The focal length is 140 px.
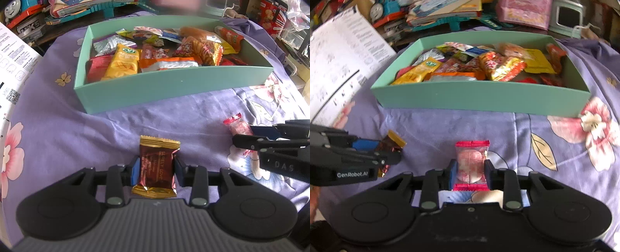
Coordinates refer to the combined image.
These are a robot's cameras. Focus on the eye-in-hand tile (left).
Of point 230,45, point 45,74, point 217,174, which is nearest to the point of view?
point 217,174

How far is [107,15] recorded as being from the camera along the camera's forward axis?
0.399 m

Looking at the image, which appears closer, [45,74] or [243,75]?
[243,75]

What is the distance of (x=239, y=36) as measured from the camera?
10.97 inches

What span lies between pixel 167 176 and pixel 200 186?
0.239 ft

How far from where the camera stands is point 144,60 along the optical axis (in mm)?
226

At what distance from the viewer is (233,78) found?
22.0 cm

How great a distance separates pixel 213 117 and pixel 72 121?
21.6 centimetres

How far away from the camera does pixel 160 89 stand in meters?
0.199

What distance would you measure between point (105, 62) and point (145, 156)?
6.87 inches

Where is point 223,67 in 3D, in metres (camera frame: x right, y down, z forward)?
(0.102, -0.086, 0.192)

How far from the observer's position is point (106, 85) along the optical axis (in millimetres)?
165

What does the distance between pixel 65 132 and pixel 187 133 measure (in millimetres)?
176

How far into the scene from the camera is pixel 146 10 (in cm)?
42.1

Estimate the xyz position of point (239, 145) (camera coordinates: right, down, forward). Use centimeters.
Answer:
(11.0, 2.9, 16.6)

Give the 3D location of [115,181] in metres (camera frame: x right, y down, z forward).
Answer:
(-0.024, 0.034, 0.078)

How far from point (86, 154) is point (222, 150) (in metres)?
0.184

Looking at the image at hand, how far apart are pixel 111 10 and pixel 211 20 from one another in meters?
0.352

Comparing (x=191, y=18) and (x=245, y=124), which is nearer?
(x=245, y=124)

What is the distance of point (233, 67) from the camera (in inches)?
7.72

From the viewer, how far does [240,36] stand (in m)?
0.277

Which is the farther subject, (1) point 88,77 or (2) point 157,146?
(1) point 88,77

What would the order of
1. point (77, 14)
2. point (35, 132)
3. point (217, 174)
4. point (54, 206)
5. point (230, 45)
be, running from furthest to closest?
1. point (77, 14)
2. point (230, 45)
3. point (35, 132)
4. point (217, 174)
5. point (54, 206)
